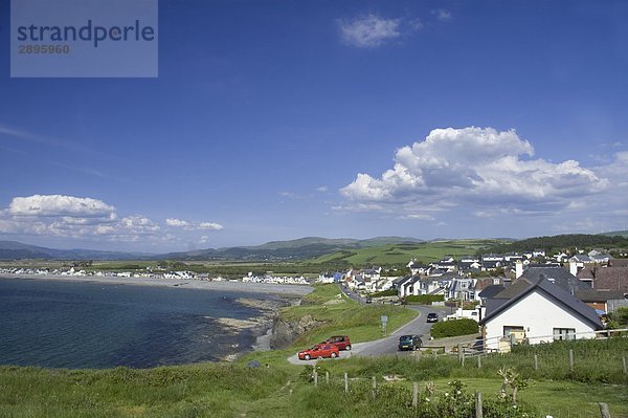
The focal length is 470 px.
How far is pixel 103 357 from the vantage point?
175 feet

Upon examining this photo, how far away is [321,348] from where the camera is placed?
39906 millimetres

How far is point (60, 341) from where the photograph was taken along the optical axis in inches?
2466

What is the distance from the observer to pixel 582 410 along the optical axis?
14398 millimetres

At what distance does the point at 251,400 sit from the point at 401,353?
18874 mm

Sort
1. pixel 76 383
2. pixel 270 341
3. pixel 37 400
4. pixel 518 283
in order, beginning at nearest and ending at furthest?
pixel 37 400 → pixel 76 383 → pixel 518 283 → pixel 270 341

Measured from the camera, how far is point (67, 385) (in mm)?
22000

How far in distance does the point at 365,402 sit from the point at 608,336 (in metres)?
20.8

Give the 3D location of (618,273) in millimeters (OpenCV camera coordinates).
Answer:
(36542, 7799, 56188)

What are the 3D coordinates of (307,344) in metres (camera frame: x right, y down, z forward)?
(-0.81, 16.07, 55.66)

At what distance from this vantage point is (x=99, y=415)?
14.8 metres

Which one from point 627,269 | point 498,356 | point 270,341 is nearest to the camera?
point 498,356

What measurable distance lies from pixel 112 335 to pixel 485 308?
53.6m

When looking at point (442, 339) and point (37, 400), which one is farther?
point (442, 339)

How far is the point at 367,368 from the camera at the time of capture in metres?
27.7

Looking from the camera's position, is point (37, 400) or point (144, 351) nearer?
point (37, 400)

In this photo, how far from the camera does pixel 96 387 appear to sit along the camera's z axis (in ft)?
71.4

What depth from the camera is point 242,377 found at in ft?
83.0

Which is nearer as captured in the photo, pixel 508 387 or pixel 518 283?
pixel 508 387

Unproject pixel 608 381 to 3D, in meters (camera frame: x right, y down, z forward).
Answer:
(12.06, 7.07, 19.14)

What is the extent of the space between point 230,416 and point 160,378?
8466 mm

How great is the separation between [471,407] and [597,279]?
54.5m

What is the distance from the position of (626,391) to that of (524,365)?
6.01m
